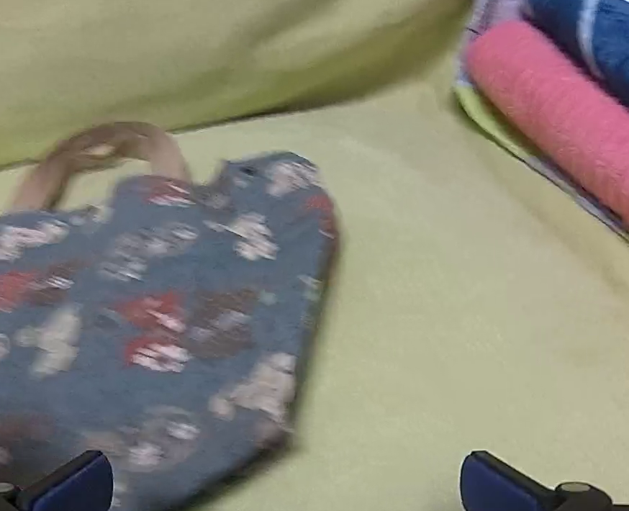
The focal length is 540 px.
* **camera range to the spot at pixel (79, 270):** 29 cm.
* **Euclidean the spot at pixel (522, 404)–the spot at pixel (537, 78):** 36 cm.
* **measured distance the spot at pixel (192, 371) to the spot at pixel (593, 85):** 42 cm.
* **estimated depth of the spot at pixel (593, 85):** 42 cm.
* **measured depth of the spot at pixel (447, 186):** 44 cm.
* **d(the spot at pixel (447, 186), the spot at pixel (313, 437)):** 28 cm.
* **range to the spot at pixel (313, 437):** 22 cm.
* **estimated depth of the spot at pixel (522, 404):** 24 cm.
